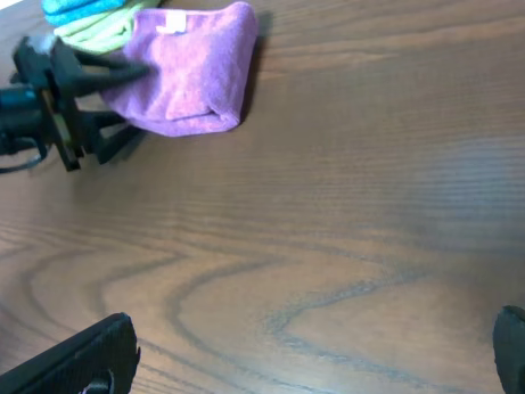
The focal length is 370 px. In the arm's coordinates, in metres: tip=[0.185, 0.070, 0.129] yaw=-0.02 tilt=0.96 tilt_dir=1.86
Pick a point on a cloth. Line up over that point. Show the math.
Cloth: pixel (181, 101)
Going straight down, the gripper lands at: (404, 366)
Offset right in the picture ≈ -0.165 m
Offset up in the picture ≈ 0.220 m
Picture right, in the arm's axes = (cos(yaw), sin(yaw)) = (cos(-0.02), sin(-0.02)) = (1.000, -0.020)
Picture up, in the arm's axes = (-sin(yaw), cos(yaw)) = (0.020, 1.000)
Move = offset right × picture right + offset up × picture up = -0.165 × (1.000, -0.020) + 0.220 × (0.020, 1.000) = (-0.161, 0.223) m
Target = tip + move = (0.185, 0.070) + (-0.161, 0.223) = (0.024, 0.293) m
Length of the move = √((-0.161)² + 0.223²) = 0.275 m
Lined up already (within 0.02 m)? 0.275 ≥ 0.02, so no
